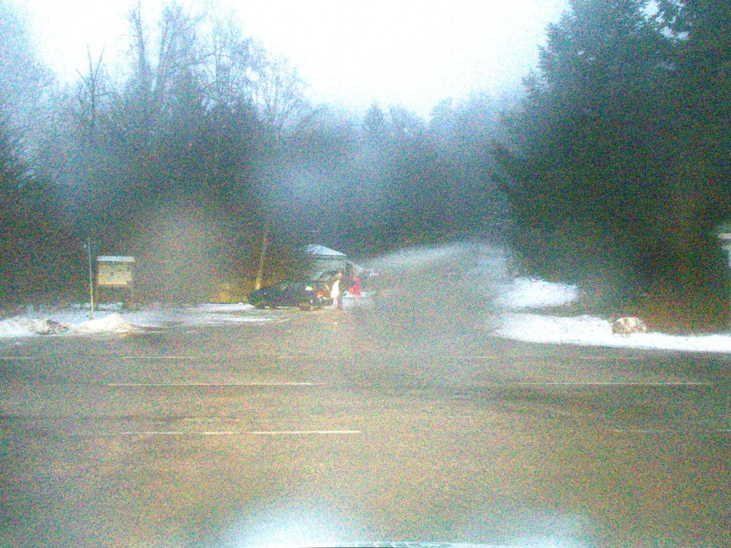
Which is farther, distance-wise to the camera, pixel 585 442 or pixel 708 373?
pixel 708 373

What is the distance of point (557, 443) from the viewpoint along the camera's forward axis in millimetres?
7093

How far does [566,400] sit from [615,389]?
5.53ft

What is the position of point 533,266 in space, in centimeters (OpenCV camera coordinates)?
(838, -34, 3681)

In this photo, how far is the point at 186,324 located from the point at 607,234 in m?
22.9

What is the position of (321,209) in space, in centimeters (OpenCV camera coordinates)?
(-246, -339, 4094)

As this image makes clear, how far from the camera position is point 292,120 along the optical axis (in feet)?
132

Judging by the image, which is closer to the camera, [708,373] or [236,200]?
[708,373]

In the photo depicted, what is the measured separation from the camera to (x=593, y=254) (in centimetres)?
3647

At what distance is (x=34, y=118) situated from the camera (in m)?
25.2

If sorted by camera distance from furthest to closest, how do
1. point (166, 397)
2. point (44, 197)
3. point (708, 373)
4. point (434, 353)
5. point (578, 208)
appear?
point (578, 208) → point (44, 197) → point (434, 353) → point (708, 373) → point (166, 397)

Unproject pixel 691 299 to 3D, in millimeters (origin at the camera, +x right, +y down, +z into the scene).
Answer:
(11365, 859, 25879)

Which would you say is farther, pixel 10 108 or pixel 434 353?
pixel 10 108

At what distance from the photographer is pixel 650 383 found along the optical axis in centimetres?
1081

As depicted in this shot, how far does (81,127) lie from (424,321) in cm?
1750

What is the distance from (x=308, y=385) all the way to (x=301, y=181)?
3188 centimetres

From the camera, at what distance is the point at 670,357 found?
14.8 m

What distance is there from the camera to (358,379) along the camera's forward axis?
10828 mm

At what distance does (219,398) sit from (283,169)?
29.9 metres

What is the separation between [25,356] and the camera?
14038mm

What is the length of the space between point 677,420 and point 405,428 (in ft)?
10.0

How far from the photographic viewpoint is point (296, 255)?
139 feet

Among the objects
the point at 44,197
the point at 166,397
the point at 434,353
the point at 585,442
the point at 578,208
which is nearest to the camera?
the point at 585,442
